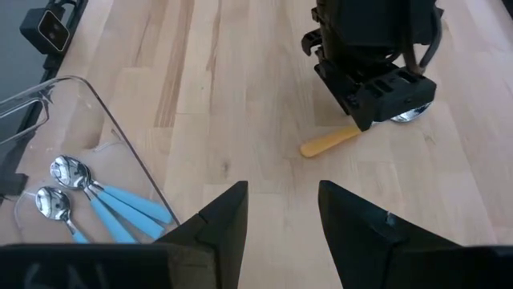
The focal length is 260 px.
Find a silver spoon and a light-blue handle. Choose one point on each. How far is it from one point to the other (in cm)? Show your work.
Silver spoon: at (52, 201), depth ≈ 28.8 cm
Light-blue handle: at (148, 207), depth ≈ 29.0 cm
Difference across the image ≈ 10.8 cm
Depth difference = 29.0 - 28.8 = 0.2 cm
Straight-line distance = sqrt(difference across the image^2 + depth difference^2) = sqrt(10.8^2 + 0.2^2) = 10.8 cm
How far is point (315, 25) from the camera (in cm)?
42.1
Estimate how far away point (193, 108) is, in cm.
35.2
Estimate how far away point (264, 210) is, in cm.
29.6
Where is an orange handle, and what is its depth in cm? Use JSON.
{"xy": [319, 144], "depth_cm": 32.8}
